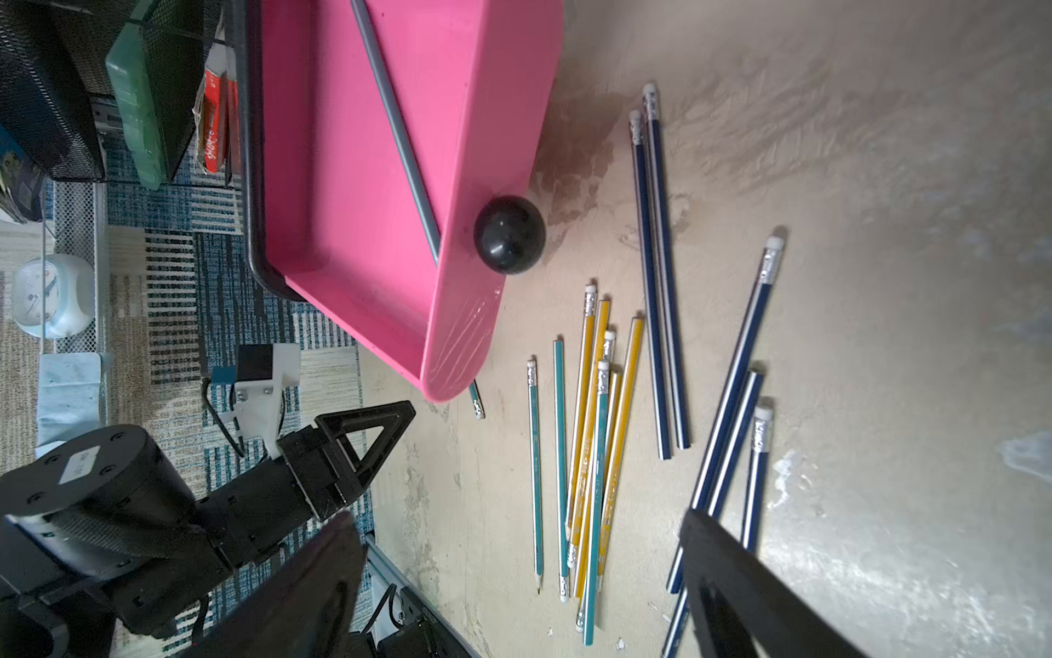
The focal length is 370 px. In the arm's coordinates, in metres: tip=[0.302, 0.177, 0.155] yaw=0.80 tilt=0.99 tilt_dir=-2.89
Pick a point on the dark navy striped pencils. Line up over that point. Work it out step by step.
Dark navy striped pencils: pixel (651, 285)
Going straight down, the gripper lands at: (746, 436)
Error right in the image ≈ -0.049 m
Error up in the image ≈ 0.071 m
Image right, in the arm's axes = (cos(yaw), sin(yaw)) = (cos(0.80), sin(0.80)) = (0.697, 0.717)
Image up, in the arm's axes = (-sin(yaw), cos(yaw)) = (-0.717, 0.697)
Move = error right · image right + error up · image up = -0.049 · (0.697, 0.717) + 0.071 · (-0.717, 0.697) = (-0.085, 0.014) m
Goal = tip + move = (0.302, 0.177) + (-0.085, 0.014) = (0.217, 0.191) m
Distance to move = √((-0.085)² + 0.014²) = 0.086 m
Lined up before the move (within 0.02 m)? 0.086 ≥ 0.02, so no
